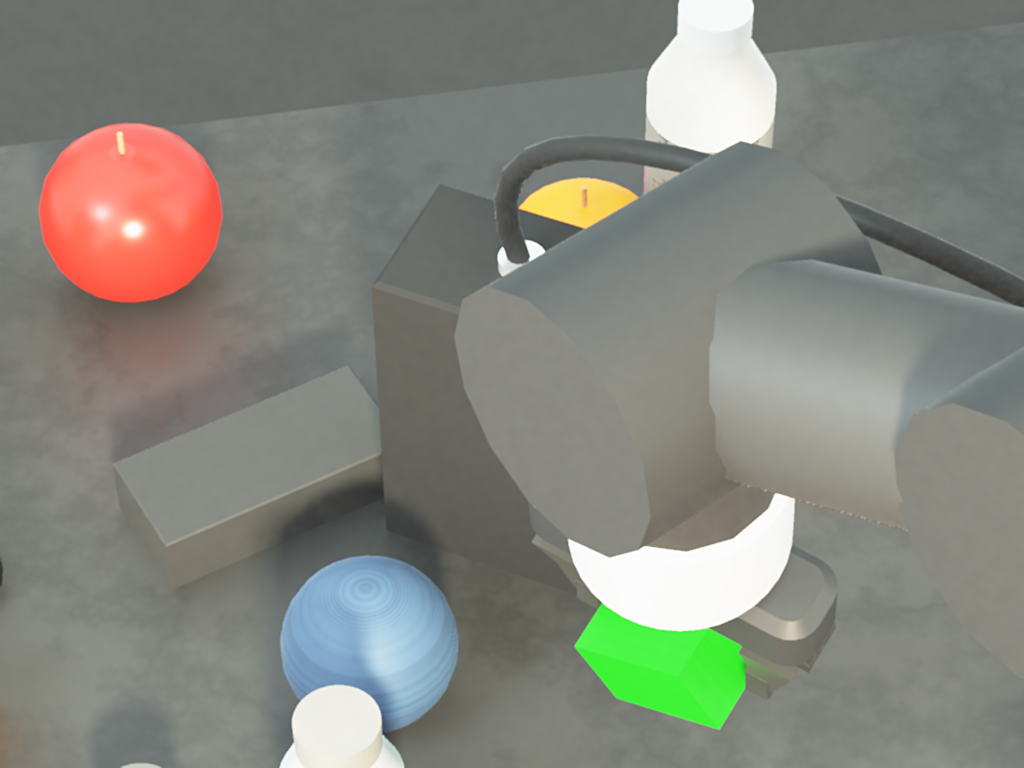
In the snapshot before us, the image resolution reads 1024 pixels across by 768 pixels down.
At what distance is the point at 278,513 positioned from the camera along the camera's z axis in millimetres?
1180

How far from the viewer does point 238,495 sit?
1.174 meters

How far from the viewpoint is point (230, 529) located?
1.171 meters

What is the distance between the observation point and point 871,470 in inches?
31.41

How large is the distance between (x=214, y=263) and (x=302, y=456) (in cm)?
14.8

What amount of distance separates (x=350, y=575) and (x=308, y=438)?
110mm

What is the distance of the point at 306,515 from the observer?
119.1cm

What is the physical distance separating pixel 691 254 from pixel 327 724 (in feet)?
0.834

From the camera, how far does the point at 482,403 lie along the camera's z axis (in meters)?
0.877

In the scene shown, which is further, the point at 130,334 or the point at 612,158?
the point at 130,334

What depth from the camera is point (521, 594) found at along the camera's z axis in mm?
1176

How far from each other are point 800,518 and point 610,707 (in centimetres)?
12.2

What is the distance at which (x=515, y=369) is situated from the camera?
848mm

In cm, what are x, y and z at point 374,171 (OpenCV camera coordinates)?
(-6.2, -9.6, 134.0)

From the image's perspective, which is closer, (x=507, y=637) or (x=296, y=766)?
(x=296, y=766)

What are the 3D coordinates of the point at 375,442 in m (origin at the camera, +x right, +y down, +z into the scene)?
(-0.055, 0.023, 1.193)

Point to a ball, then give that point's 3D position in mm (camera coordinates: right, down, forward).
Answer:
(372, 636), at (-51, 92, 1085)
